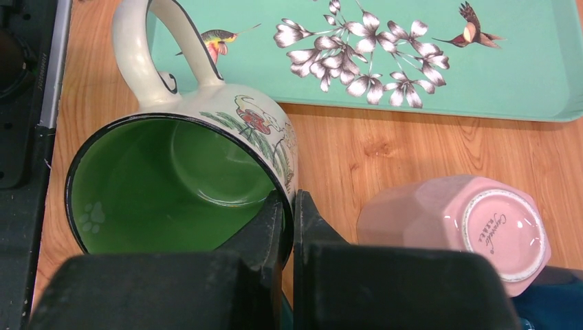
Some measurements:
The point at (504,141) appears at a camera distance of 294 millimeters.
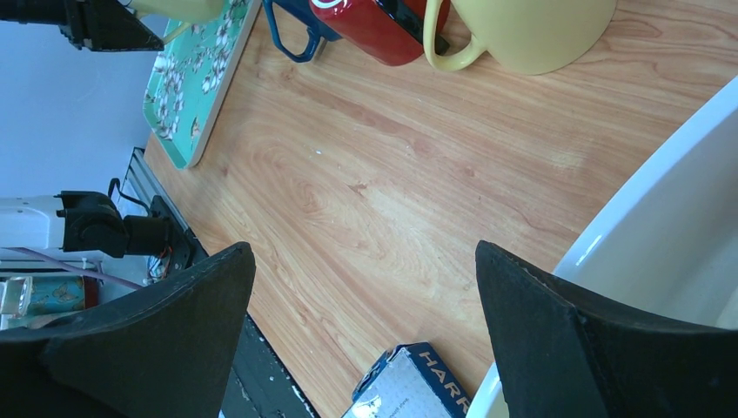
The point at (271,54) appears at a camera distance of 482 millimeters.
